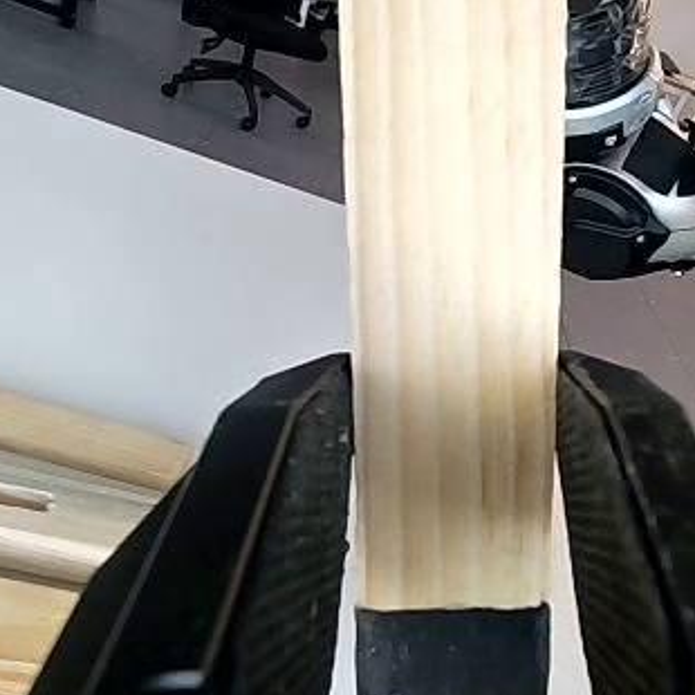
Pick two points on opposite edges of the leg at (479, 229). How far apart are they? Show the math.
Actual span ≈ 3.0 cm
Opposite edges: (348, 229), (561, 229)
Apparent span = 561 - 348 = 213 px
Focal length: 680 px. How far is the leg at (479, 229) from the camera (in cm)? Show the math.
Distance = focal length · actual span / apparent span = 680 · 3.0 / 213 = 9.6 cm
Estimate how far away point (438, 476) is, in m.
0.10
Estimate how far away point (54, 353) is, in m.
0.36
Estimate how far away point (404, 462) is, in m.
0.10
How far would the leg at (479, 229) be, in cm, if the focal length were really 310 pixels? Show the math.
Distance = focal length · actual span / apparent span = 310 · 3.0 / 213 = 4.4 cm
